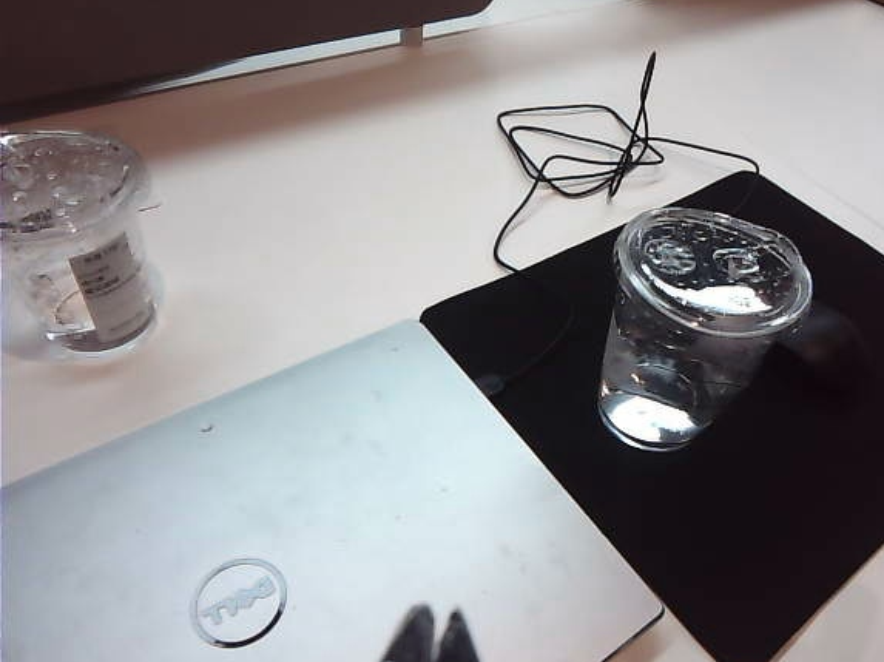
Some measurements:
Input: Tell me the actual length of the cup @ [715, 284].
Output: 12.8 cm
Input: Before I do anything, I need to know how wide the cup @ [715, 284] is.
Output: 8.0 cm
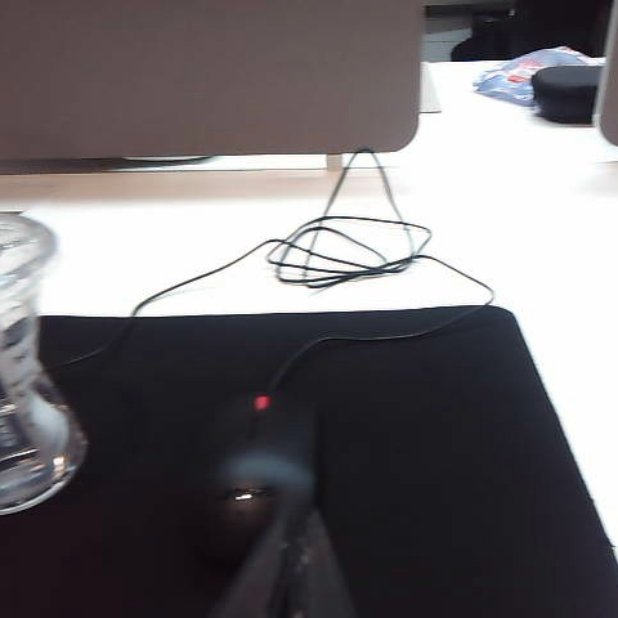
Input: Before I do anything, I need to know how wide the black mouse @ [252, 477] is.
Output: 5.4 cm
